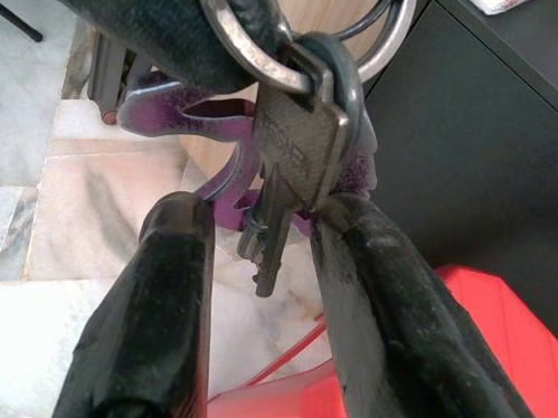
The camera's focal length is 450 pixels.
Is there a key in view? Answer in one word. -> Yes
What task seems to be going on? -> The gripper seems to be handling keys on a ring next to a purple hook.
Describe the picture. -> Two black gripper fingers are near a metal key on a ring and a purple hook-like object, with pale marble-look tiles, a dark panel and something red behind them.
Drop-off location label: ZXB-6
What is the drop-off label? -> ZXB-6
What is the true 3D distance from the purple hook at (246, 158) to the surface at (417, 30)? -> 20 inches
